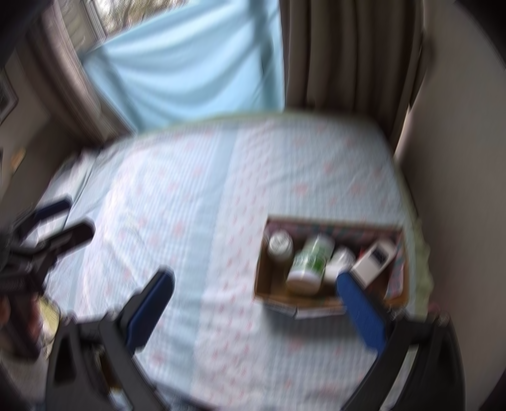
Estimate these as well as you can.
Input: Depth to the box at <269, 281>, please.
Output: roughly 16.7 in
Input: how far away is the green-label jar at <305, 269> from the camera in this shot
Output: roughly 13.5 in
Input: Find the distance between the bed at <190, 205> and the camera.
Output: roughly 23.0 in
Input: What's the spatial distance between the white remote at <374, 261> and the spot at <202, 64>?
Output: roughly 42.7 in
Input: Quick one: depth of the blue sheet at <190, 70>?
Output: roughly 30.1 in
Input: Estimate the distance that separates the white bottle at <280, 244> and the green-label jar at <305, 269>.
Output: roughly 2.7 in
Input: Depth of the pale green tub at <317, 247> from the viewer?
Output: roughly 15.3 in
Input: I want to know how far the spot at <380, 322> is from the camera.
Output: roughly 2.5 in
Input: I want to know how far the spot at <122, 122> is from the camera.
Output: roughly 39.7 in
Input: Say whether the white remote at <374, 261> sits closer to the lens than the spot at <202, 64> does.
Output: yes
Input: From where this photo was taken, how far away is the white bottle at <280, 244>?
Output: roughly 14.5 in
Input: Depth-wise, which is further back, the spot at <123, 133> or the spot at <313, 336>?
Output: the spot at <123, 133>
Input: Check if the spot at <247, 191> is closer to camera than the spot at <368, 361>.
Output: no
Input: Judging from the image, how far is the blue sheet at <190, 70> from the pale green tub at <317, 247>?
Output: roughly 40.4 in
